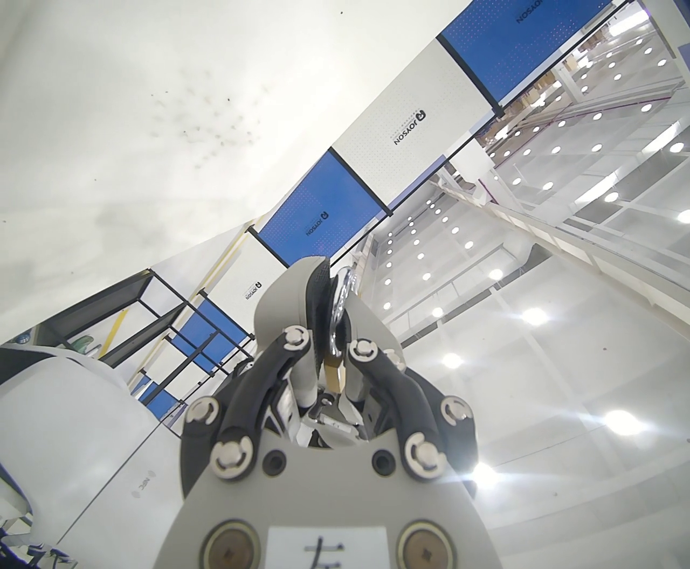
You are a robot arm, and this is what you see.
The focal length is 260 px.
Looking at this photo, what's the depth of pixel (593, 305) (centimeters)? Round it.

594 centimeters

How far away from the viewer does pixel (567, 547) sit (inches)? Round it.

163 inches

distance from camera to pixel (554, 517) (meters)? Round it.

4.52 meters

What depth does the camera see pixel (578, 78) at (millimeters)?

7800 millimeters

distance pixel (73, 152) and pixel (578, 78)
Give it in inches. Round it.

526 inches

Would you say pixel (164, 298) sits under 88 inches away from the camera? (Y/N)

N

